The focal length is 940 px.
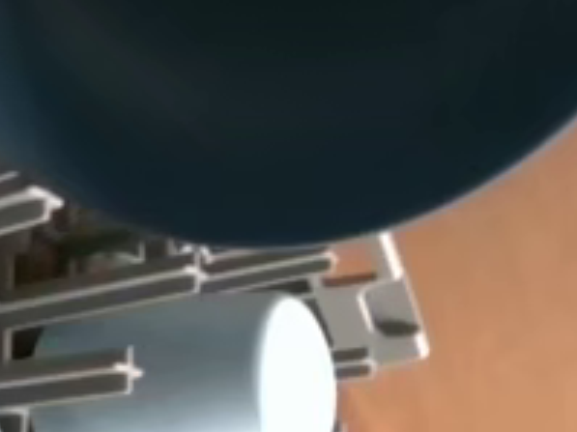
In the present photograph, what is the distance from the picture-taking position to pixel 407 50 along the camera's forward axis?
0.200 metres

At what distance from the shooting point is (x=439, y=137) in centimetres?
18.8

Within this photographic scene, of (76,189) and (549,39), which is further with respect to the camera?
(76,189)

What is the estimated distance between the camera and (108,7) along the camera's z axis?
23.2 centimetres

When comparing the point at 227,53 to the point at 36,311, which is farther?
the point at 36,311

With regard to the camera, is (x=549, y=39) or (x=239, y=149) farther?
(x=239, y=149)

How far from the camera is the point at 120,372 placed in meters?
0.250

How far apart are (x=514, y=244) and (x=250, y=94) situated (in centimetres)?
38.7

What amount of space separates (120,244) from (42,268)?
0.105ft

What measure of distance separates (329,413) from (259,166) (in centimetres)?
13.9

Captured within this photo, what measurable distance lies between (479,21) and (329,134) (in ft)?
0.117

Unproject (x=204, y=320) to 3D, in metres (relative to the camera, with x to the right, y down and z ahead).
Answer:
(-0.027, 0.033, 0.303)

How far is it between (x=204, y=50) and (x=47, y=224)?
154mm

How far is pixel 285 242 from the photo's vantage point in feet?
0.662

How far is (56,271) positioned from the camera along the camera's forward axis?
36.3cm

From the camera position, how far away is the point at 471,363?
2.065ft

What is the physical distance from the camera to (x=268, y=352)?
0.968 ft

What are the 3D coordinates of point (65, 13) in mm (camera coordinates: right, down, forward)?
(-55, -51, 233)

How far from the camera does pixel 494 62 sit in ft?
0.603

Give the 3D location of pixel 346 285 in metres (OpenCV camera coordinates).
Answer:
(0.025, 0.034, 0.470)

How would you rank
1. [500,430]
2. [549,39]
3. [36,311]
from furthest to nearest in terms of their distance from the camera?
1. [500,430]
2. [36,311]
3. [549,39]

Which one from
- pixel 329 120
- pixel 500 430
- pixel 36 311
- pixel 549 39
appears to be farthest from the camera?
pixel 500 430

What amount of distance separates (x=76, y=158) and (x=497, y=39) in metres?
0.097
